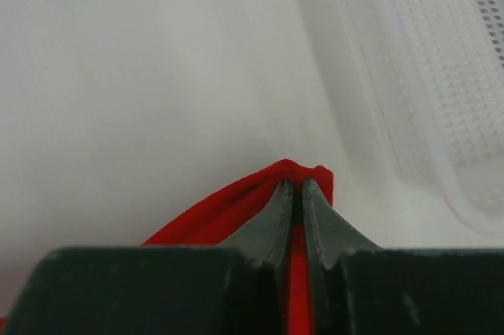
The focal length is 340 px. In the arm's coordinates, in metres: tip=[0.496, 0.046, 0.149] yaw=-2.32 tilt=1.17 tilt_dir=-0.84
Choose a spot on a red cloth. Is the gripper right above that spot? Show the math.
Red cloth: at (255, 186)
Spot straight below the gripper: (266, 213)
Error right in the picture ≈ -0.018 m
Error up in the picture ≈ 0.003 m
Picture right, in the arm's axes = (cos(yaw), sin(yaw)) = (cos(-2.32), sin(-2.32)) = (-0.681, -0.732)
Picture up, in the arm's axes = (-sin(yaw), cos(yaw)) = (0.732, -0.681)
Move = error right * picture right + error up * picture up = -0.018 * (-0.681, -0.732) + 0.003 * (0.732, -0.681) = (0.014, 0.011) m
New position = tip + move = (0.496, 0.046) + (0.014, 0.011) = (0.510, 0.057) m
Distance to move = sqrt(0.014^2 + 0.011^2) = 0.018 m
Lined up (within 0.02 m)? 0.018 < 0.02, so yes
